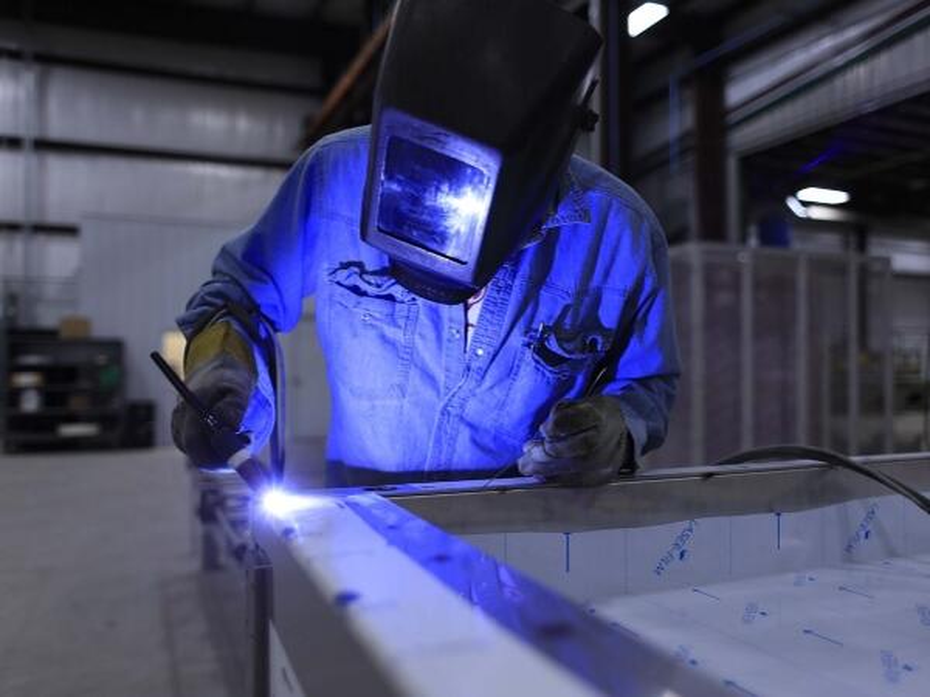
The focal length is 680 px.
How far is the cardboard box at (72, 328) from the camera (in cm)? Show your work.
Opposite edges: (57, 326), (92, 326)
Physical span ≈ 37.4 cm
Apparent span = 92 - 57 = 35 px
Depth = focal length × physical span / apparent span = 680 × 37.4 / 35 = 726.6 cm
